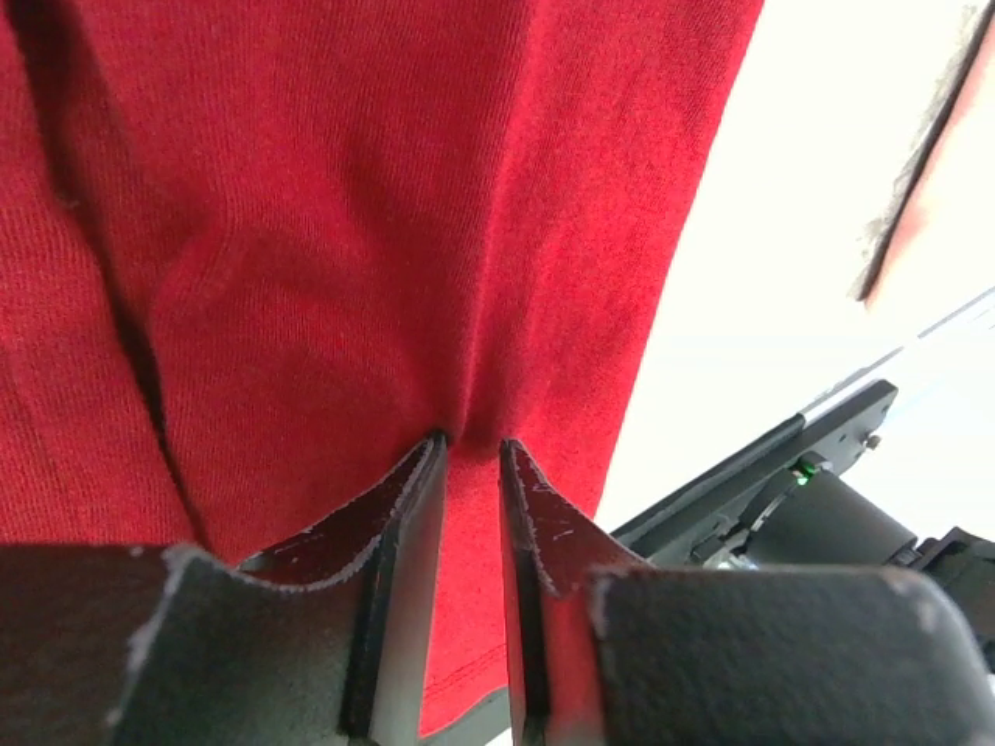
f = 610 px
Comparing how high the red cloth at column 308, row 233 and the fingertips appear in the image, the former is higher.
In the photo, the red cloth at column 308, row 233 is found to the left of the gripper.
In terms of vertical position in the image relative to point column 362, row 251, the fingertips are further down.
